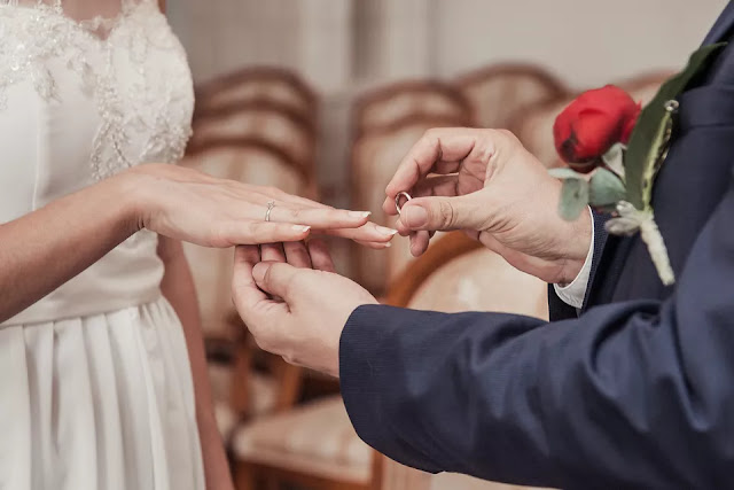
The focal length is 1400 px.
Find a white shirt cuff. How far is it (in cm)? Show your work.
Position in the image: (580, 279)
Edge pixels: (569, 304), (591, 209)
Size in the image = sqrt((591 - 569)^2 + (304 - 209)^2) = 98 px
Real size: about 6.5 cm
Distance from the camera = focal length * real size / size in the image = 1400 * 6.5 / 98 = 92.9 cm
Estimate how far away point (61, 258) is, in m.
0.931
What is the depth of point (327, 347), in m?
0.823
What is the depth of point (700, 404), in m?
0.701
